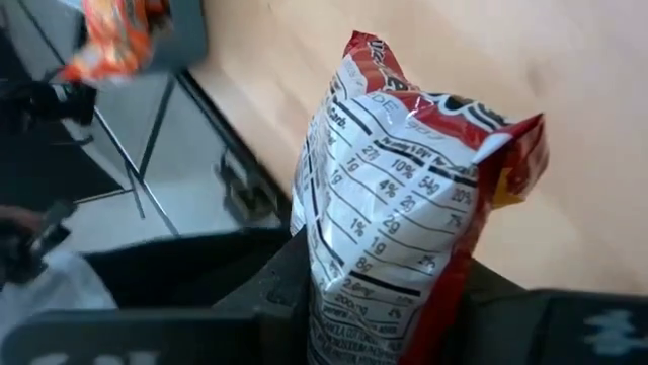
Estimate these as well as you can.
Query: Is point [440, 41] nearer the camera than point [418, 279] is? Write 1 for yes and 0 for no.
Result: 0
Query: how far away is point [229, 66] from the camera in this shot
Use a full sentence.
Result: Point [229, 66] has a depth from the camera of 38.6 cm.
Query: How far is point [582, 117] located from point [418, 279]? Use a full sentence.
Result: The direct distance between point [582, 117] and point [418, 279] works out to 21.3 cm.
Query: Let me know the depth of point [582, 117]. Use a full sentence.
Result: The camera is separated from point [582, 117] by 20.4 cm.
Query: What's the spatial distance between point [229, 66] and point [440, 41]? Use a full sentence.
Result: The actual distance between point [229, 66] and point [440, 41] is close to 24.6 cm.
